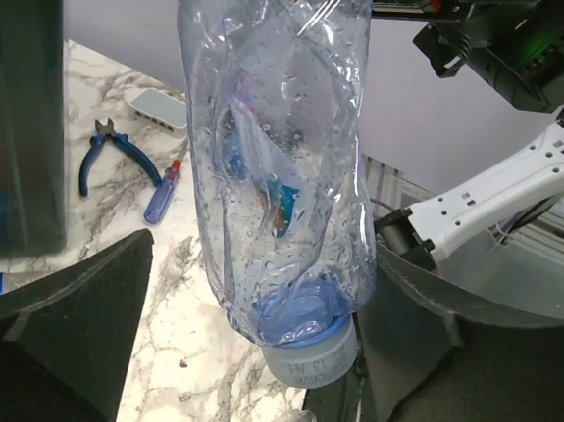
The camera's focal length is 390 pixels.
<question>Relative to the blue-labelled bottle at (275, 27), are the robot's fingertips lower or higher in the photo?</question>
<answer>lower</answer>
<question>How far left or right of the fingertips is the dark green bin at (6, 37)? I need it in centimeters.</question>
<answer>left 15.3 cm</answer>
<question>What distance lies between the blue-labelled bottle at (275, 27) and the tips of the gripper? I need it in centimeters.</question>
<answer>9.0 cm</answer>
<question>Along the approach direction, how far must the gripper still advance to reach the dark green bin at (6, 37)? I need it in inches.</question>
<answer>5.6 in</answer>
